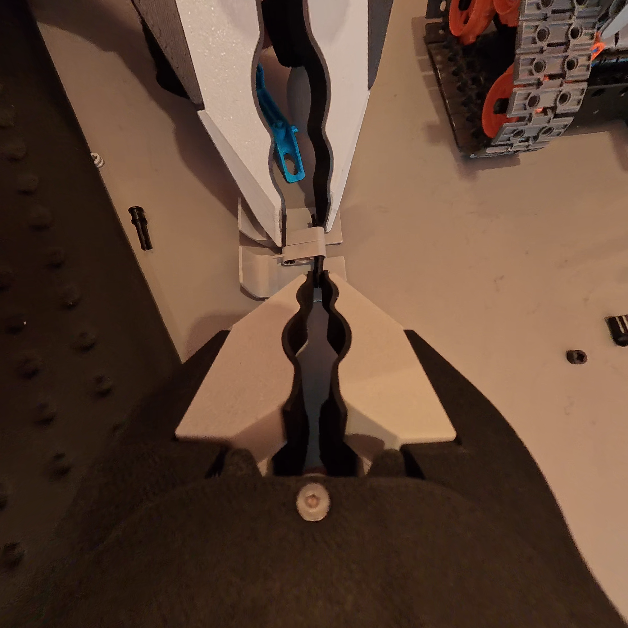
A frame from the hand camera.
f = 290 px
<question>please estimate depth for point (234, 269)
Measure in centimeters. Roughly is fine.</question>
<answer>16 centimeters</answer>
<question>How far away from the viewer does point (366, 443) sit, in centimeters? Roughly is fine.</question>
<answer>7 centimeters</answer>
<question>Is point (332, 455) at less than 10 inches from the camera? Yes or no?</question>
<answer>Yes</answer>
